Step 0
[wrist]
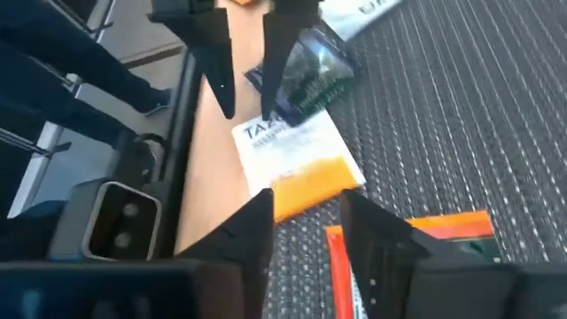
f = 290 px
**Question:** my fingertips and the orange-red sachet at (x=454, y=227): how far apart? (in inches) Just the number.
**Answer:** 3.1

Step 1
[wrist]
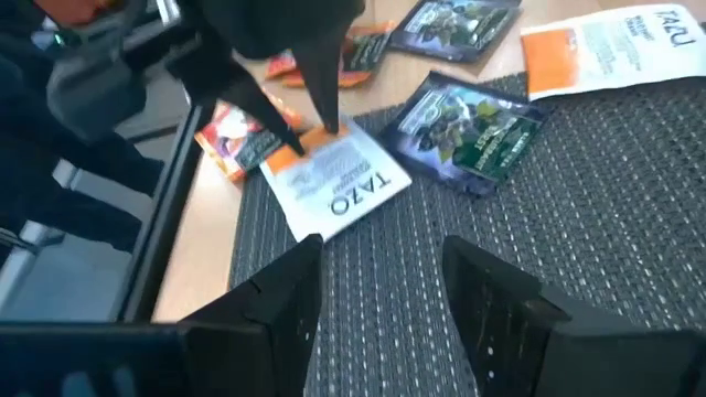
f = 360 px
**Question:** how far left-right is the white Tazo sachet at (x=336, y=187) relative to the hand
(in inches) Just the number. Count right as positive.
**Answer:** -0.8

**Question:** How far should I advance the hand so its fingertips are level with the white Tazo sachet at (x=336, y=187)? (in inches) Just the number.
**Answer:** 4.1

